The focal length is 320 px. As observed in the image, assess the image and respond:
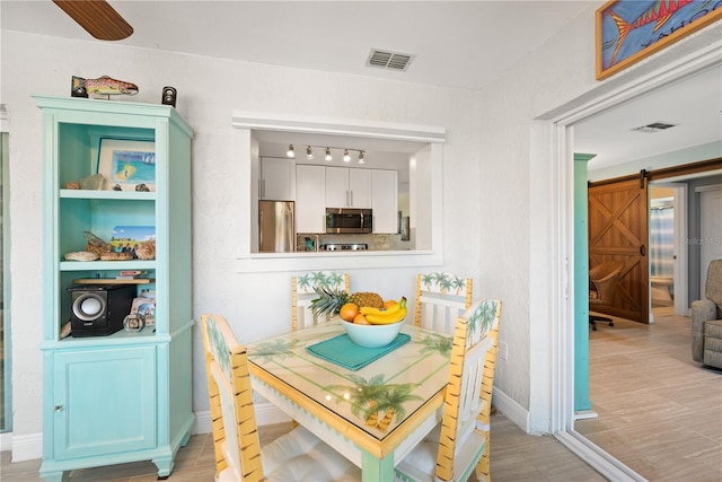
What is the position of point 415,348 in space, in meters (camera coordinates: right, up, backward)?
(0.26, -0.51, -1.51)

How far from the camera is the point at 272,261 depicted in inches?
89.5

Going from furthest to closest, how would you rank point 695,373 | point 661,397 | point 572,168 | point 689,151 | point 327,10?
1. point 689,151
2. point 695,373
3. point 661,397
4. point 572,168
5. point 327,10

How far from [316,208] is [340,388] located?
3.85 m

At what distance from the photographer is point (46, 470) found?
1.59 metres

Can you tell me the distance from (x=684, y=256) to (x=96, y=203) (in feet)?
23.8

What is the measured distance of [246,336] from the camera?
2.25m

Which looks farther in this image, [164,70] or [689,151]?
[689,151]

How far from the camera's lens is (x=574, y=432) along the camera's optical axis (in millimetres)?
2039

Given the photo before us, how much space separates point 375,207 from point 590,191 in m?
3.85

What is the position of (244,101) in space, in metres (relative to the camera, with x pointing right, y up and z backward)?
(-0.81, 0.97, -2.22)

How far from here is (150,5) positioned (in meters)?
1.66

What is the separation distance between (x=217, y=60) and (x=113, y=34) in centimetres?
93

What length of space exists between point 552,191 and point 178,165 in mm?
2326

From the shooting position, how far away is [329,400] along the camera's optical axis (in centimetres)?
103

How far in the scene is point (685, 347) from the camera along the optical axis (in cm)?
368

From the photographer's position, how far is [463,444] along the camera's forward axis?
125 cm

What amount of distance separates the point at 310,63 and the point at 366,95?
1.49 feet

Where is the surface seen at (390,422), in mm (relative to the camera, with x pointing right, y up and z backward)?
(85, -517, -910)

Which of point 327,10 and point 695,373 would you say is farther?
point 695,373

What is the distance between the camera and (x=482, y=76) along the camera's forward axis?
2410mm

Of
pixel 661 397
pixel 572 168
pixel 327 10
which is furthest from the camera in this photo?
pixel 661 397

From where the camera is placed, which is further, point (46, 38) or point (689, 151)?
point (689, 151)
